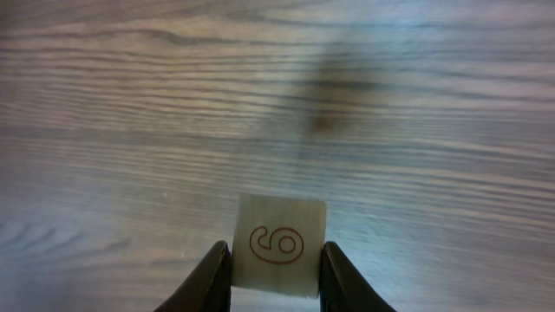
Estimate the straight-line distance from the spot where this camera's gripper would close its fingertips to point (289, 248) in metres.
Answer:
0.008

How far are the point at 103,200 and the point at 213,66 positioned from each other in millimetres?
145

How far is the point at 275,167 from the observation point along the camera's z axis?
0.586 ft

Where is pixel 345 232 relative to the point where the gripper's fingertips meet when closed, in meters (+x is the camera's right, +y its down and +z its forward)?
(0.045, 0.014, 0.083)

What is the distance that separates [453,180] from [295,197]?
90mm

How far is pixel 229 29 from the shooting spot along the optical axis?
0.164 meters

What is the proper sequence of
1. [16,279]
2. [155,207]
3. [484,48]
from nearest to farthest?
1. [484,48]
2. [155,207]
3. [16,279]

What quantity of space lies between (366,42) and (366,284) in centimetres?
12.5

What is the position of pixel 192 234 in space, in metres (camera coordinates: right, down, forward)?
(-0.062, 0.059, 0.210)

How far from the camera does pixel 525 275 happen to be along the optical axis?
0.514 ft

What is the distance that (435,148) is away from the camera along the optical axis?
0.152 metres

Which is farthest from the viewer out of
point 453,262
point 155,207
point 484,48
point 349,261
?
point 155,207

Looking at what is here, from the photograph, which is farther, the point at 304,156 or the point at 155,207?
the point at 155,207

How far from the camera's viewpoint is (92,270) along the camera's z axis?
24.9 centimetres

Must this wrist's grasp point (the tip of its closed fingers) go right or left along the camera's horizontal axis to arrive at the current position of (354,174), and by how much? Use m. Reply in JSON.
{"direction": "right", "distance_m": 0.047}

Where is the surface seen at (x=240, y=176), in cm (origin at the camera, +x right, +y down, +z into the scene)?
(-2.3, 1.4, 18.7)

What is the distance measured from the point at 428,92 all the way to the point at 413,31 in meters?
0.032

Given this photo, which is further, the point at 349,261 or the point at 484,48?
the point at 484,48

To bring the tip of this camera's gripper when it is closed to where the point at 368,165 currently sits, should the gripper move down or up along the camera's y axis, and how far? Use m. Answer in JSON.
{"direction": "up", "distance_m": 0.029}

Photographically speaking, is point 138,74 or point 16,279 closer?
point 138,74

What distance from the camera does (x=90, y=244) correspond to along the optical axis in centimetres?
24.1

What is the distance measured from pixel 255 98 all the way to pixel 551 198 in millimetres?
167

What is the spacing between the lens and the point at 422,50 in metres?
0.142

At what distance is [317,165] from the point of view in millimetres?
171

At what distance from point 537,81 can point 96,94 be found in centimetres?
26.2

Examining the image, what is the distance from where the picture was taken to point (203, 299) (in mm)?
60

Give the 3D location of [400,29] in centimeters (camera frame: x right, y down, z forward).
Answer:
(6.4, -6.4, 14.2)
